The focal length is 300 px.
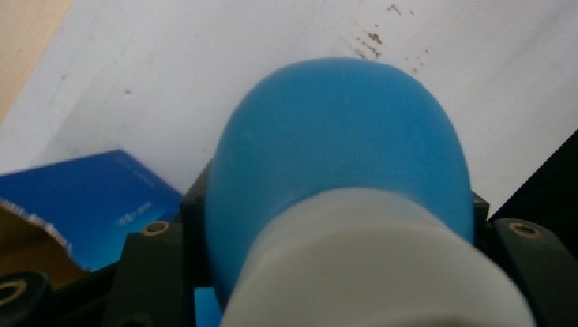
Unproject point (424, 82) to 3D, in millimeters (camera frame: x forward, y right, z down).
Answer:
(311, 143, -86)

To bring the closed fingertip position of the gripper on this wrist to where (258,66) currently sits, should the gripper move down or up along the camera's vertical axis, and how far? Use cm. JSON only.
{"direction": "up", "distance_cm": 10.4}

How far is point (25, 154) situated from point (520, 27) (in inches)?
21.55

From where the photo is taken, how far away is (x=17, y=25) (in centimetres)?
30.3

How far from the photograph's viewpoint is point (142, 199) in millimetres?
268

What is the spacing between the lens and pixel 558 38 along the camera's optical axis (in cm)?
30.2

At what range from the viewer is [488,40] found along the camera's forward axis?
0.302 metres

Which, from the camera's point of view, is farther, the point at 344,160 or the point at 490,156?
the point at 490,156

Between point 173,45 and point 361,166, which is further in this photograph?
point 173,45

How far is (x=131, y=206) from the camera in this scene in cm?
24.7

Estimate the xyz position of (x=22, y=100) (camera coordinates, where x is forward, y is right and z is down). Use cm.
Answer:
(31.6, -28.7, -6.9)

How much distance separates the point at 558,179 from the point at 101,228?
58.7 cm

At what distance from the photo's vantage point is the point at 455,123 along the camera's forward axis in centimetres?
31.8

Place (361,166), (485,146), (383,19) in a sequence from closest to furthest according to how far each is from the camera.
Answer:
(361,166)
(383,19)
(485,146)

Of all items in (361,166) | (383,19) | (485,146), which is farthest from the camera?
(485,146)

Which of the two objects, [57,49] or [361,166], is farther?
[57,49]

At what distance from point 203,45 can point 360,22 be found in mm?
162

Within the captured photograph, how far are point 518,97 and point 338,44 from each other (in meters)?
0.202

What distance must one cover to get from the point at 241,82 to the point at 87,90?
16.6 centimetres

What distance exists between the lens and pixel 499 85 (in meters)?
0.311

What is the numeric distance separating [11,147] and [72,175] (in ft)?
0.547

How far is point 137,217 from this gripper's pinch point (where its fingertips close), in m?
0.190

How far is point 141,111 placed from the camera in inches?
12.50

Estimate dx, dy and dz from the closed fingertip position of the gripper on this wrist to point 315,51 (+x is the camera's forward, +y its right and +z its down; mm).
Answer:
(193, 17, -118)

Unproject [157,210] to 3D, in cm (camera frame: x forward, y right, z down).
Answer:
(26.8, -12.0, 4.2)

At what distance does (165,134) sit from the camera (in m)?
0.323

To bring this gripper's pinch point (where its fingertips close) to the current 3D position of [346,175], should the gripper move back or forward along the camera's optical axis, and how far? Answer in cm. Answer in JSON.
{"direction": "back", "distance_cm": 3.7}
